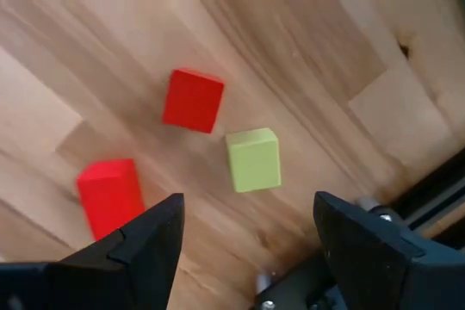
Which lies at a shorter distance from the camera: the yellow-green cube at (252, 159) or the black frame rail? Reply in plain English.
the yellow-green cube

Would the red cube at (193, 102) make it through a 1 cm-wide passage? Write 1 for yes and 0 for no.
0

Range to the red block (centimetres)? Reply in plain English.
That's 16.6 cm.

